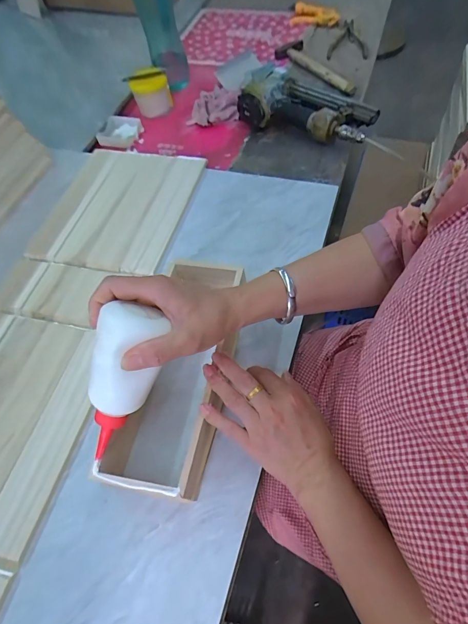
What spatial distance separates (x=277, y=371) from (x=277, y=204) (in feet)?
0.991

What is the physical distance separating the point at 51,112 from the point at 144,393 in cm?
81.6

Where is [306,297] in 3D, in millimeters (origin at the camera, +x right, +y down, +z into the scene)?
(76, -12, 350)

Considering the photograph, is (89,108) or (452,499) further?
(89,108)

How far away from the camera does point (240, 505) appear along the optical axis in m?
0.356

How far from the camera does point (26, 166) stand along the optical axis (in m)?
0.682

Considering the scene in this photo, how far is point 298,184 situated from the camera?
0.620m

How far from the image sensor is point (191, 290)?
0.330 m

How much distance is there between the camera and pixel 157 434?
405mm

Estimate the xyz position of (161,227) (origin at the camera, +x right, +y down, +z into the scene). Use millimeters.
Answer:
(-114, -134, 598)

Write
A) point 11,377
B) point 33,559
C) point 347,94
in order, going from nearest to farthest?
point 33,559
point 11,377
point 347,94

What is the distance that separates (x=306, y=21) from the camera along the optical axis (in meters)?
0.957

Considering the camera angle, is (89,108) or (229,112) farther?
(89,108)

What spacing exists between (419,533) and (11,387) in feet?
1.593

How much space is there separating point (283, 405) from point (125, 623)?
0.256 m

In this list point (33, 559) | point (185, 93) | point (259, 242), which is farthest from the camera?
point (185, 93)

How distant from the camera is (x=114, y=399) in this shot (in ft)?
1.041

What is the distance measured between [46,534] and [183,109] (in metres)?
0.858

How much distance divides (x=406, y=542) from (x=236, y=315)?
0.739 feet

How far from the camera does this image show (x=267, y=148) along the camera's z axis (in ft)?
2.291

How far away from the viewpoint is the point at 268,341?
1.479 ft

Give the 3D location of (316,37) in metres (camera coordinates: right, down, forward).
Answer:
(0.215, -0.688, 0.931)

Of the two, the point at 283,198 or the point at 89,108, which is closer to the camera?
the point at 283,198
